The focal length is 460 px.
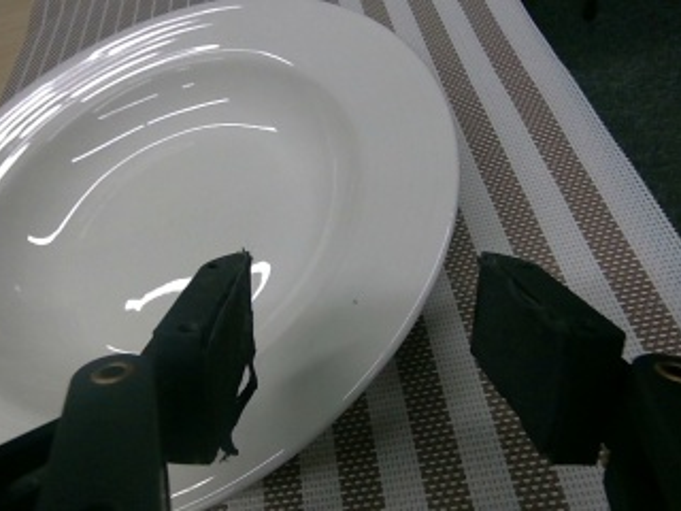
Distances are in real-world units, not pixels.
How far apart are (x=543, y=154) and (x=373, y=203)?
0.247ft

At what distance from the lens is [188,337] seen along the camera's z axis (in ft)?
0.22

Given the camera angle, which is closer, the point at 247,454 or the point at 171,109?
the point at 247,454

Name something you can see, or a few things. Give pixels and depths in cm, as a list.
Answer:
- mat (533, 150): 17.4 cm

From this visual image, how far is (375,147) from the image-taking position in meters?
0.15

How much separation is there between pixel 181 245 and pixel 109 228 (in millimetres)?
38

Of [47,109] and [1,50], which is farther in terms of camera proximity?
[1,50]

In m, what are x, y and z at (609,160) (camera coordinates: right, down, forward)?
(0.095, -0.033, 0.165)

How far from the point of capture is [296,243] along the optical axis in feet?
0.55

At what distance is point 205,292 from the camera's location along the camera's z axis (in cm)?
7.8

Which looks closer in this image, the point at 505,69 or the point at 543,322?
the point at 543,322

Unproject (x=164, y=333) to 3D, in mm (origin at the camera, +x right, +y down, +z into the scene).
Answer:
(-26, 11, 67)

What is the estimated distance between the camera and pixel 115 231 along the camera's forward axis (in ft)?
0.63

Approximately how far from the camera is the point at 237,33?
0.20 meters

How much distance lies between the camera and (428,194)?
0.13 m

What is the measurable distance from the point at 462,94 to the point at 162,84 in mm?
134

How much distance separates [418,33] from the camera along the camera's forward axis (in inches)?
8.84

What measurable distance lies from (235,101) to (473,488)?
176 mm
